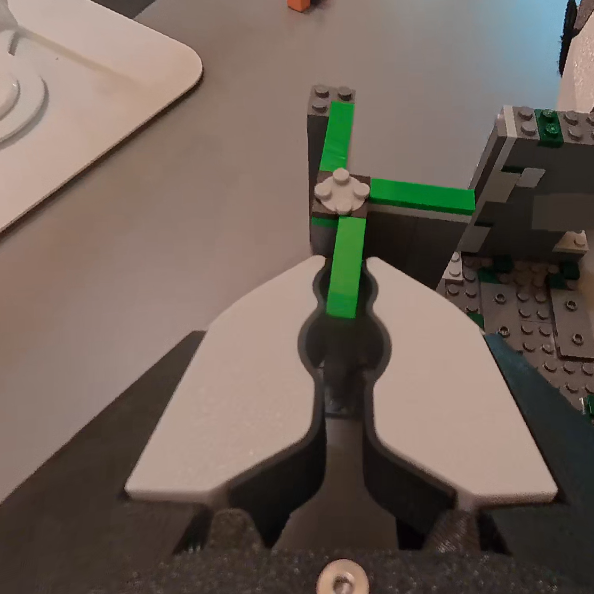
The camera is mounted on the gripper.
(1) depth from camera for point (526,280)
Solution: 190 millimetres
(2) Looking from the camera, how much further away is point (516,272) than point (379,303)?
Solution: 89 millimetres
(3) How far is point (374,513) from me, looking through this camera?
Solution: 153 millimetres
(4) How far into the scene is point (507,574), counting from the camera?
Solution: 48 millimetres
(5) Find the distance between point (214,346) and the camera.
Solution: 92 millimetres
